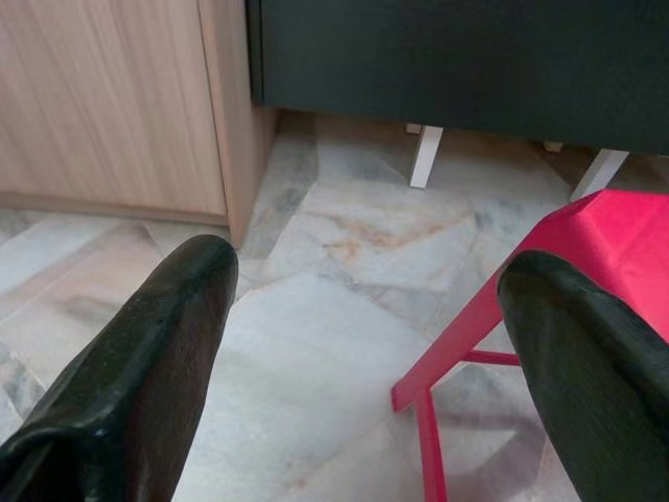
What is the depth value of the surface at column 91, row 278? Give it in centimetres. approx. 76.0 cm
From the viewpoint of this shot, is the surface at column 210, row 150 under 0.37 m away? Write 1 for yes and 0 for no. 0
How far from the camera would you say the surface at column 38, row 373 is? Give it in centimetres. approx. 63.5 cm
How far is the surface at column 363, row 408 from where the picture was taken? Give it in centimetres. approx. 64.3 cm
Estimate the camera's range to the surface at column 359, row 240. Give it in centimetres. approx. 88.9 cm
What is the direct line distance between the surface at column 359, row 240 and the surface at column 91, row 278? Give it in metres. approx. 0.512 m
